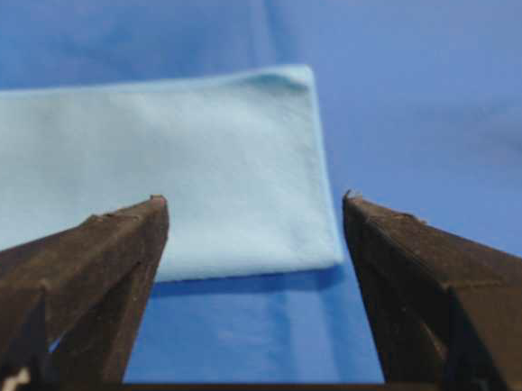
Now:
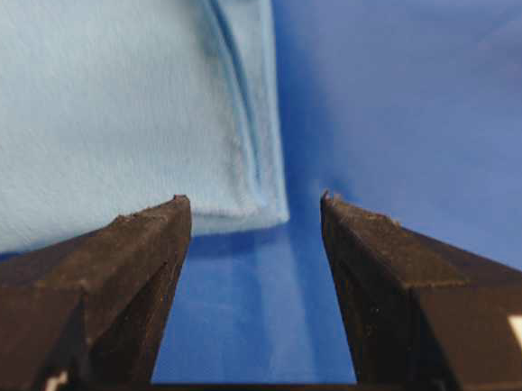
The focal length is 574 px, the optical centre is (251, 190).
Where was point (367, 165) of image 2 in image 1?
hidden
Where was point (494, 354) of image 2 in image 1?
on the gripper
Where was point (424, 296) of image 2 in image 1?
on the gripper
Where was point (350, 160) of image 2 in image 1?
hidden
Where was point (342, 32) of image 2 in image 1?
[377, 120]
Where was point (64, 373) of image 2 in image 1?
on the gripper
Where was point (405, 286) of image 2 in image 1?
on the gripper
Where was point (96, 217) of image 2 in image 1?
hidden
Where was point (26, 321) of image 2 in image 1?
on the gripper
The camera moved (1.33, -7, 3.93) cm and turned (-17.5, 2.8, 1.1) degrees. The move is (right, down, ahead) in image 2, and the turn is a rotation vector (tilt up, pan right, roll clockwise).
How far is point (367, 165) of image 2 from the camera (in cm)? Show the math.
In image 1: hidden, so can't triangulate
Estimated depth ≈ 27.4 cm
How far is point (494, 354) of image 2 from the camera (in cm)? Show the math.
In image 1: it moves with the camera, so can't triangulate
Estimated depth ≈ 7.8 cm
